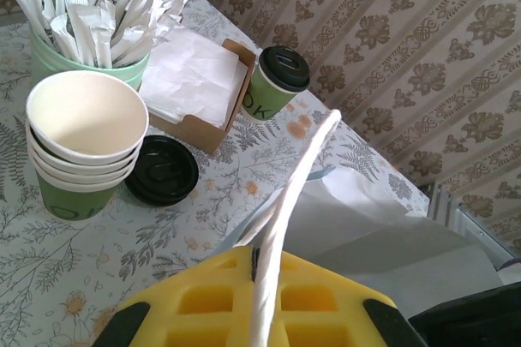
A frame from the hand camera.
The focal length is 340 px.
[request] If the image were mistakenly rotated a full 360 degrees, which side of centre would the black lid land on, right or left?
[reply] left
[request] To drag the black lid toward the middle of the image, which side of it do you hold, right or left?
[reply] right
